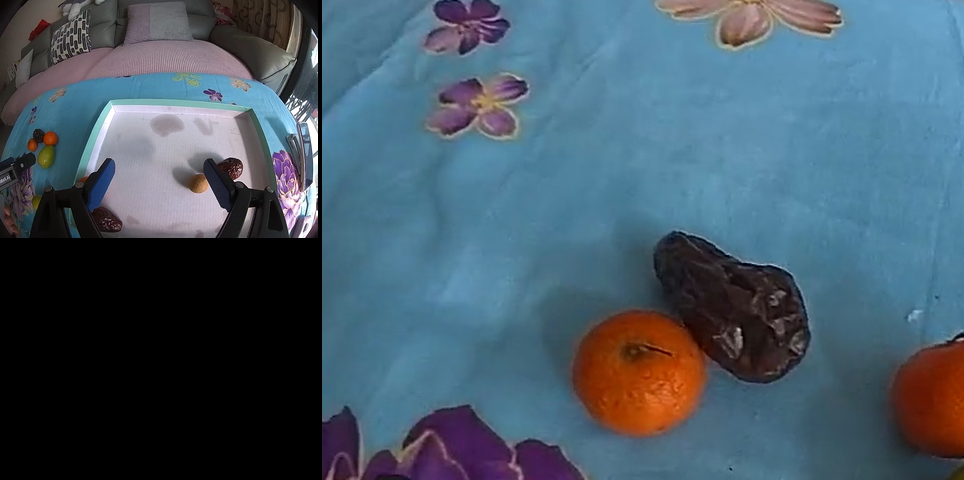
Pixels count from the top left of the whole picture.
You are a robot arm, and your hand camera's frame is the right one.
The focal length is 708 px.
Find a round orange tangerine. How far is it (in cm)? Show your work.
Position in the image: (641, 370)
Endpoints: (585, 408), (693, 337)
Apparent size = sqrt((693 - 585)^2 + (408 - 337)^2) = 129 px
Real size ≈ 3.6 cm
Distance from the camera = focal length * real size / apparent size = 708 * 3.6 / 129 = 19.8 cm
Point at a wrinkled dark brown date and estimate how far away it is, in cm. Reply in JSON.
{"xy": [730, 305], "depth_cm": 19.4}
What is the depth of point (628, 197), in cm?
25.1
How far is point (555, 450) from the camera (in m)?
0.194
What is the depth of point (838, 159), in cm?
26.8
